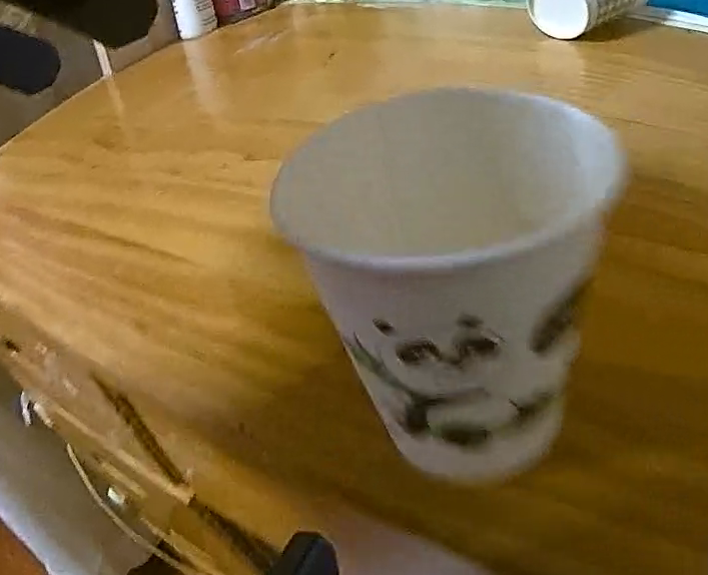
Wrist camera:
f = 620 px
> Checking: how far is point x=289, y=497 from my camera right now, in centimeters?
Depth: 19.1 centimeters.
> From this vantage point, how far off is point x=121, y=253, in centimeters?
Approximately 29.9 centimeters.
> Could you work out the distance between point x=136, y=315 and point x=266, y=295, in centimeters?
The distance is about 6.1 centimeters.
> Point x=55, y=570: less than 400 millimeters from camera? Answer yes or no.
No
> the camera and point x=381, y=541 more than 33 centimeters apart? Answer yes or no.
No
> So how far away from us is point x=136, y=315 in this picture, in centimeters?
Estimated at 25.6 centimeters.
